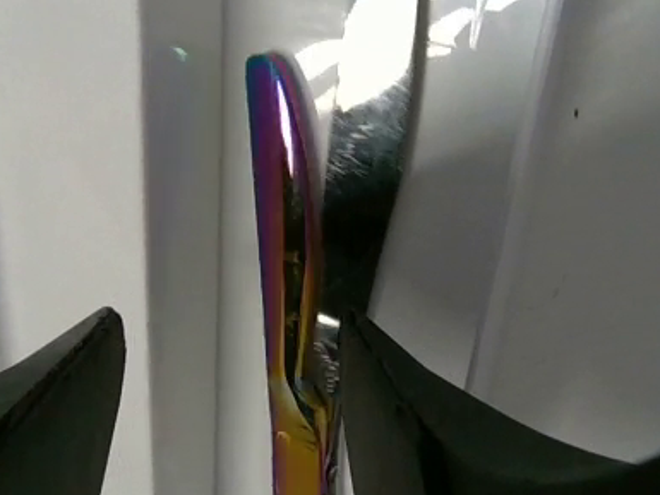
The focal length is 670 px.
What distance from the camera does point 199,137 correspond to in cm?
18.0

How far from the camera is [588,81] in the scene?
0.498ft

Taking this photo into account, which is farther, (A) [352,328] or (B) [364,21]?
(B) [364,21]

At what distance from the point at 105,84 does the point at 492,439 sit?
159mm

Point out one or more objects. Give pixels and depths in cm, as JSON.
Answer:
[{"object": "tray", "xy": [54, 86], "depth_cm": 20.2}, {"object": "iridescent purple knife", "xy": [290, 343], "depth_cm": 19.8}, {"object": "silver knife", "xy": [371, 137], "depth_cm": 17.3}]

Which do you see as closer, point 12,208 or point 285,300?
point 285,300

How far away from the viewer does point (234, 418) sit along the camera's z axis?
226 millimetres

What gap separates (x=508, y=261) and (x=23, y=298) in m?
0.176

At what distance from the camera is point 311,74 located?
0.172 meters

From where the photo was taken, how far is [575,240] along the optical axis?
16.6cm

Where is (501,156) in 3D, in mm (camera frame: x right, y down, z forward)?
(40, -21, 164)

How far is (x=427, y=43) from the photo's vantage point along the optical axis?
0.160m

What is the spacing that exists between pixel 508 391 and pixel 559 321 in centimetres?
2.5

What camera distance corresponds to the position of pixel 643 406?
17.5cm

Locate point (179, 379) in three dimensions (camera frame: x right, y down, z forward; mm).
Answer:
(-46, 40, 201)

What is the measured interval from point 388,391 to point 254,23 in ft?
0.364

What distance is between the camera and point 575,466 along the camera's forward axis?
6.9cm

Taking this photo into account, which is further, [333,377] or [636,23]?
[333,377]
